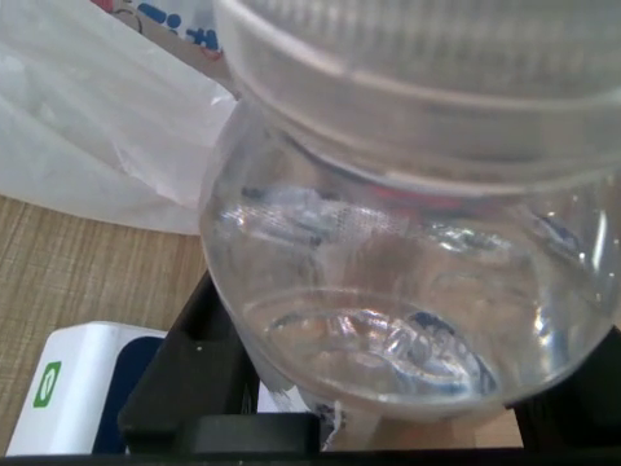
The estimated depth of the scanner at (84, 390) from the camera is 0.160 m.
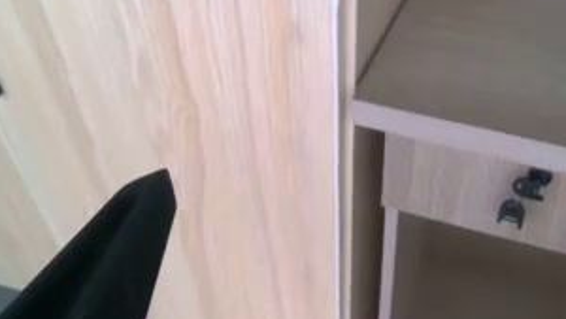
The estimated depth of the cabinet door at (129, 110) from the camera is 0.698 m.
